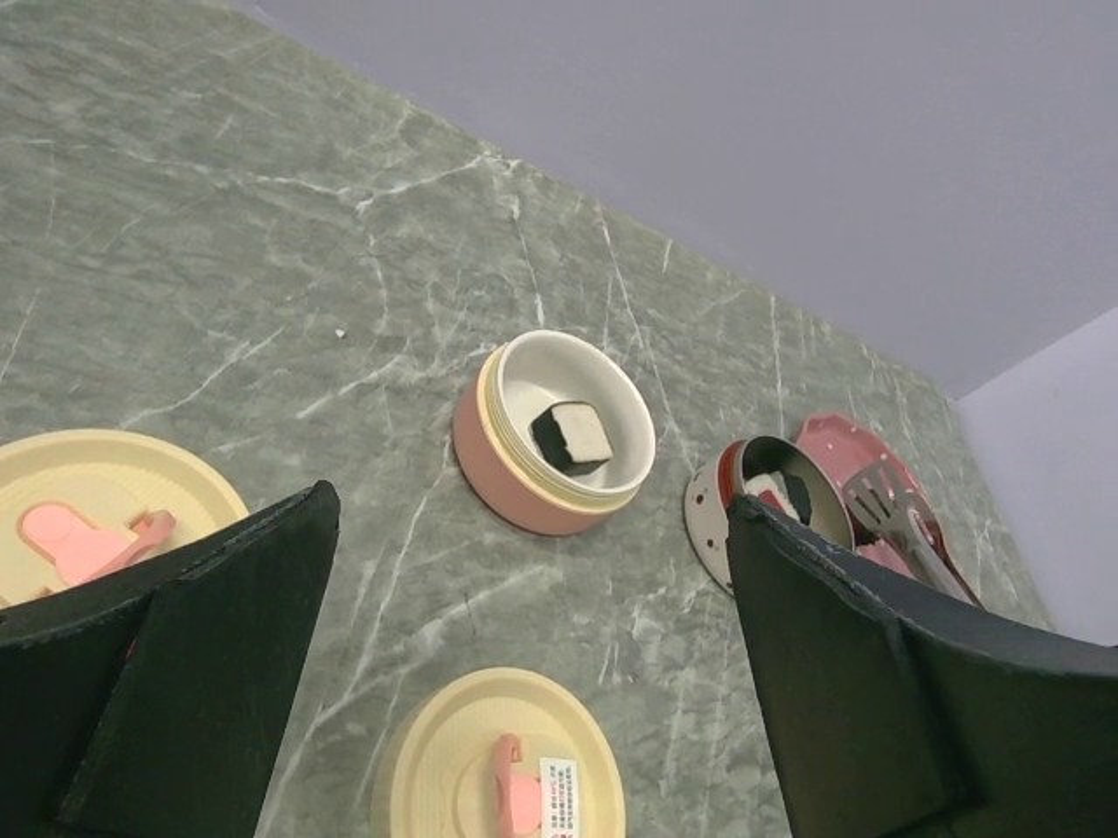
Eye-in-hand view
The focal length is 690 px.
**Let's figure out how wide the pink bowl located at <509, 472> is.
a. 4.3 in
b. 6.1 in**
a

